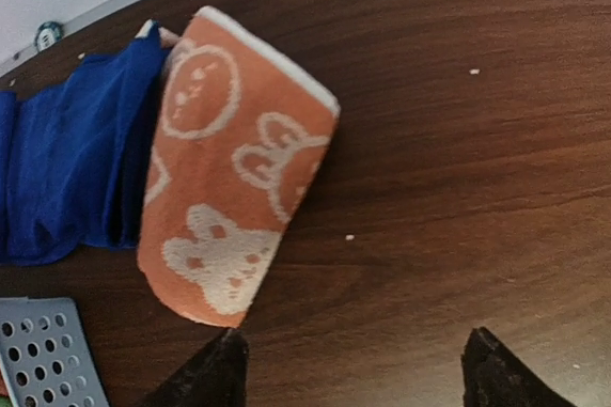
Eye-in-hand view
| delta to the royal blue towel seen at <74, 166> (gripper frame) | left 16.6 cm, then up 1.5 cm, then forward 9.0 cm |
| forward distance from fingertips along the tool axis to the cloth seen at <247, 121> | 9.6 cm |
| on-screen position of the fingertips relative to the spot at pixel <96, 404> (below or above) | above |
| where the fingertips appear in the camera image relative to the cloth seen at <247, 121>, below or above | below |
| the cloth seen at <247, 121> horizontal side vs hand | left |
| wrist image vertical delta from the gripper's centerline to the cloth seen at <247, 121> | up 3.6 cm |
